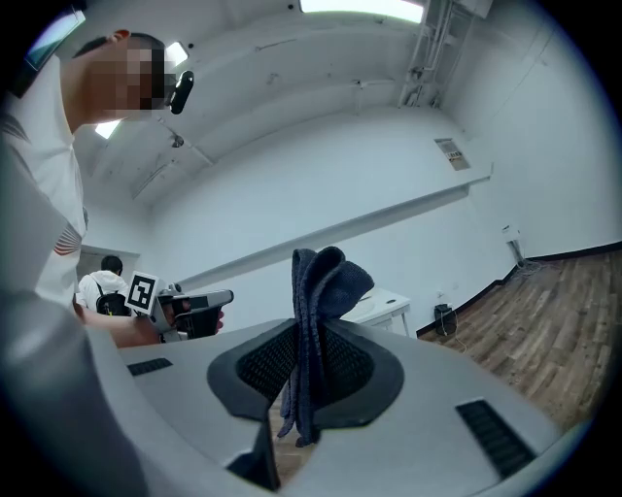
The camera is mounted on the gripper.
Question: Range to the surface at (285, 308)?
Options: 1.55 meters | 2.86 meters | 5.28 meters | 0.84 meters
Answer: 1.55 meters

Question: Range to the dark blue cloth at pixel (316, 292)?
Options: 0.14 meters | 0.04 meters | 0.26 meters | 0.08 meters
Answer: 0.08 meters

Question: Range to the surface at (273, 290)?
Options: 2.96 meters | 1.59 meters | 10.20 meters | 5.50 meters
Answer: 1.59 meters

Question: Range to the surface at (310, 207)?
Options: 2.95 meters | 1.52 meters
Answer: 1.52 meters

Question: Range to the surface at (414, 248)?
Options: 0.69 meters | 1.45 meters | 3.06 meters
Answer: 1.45 meters

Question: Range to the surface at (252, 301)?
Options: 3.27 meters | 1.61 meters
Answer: 1.61 meters

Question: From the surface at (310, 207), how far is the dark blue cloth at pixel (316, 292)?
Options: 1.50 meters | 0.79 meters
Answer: 1.50 meters

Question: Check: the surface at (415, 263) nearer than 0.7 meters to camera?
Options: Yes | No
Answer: No

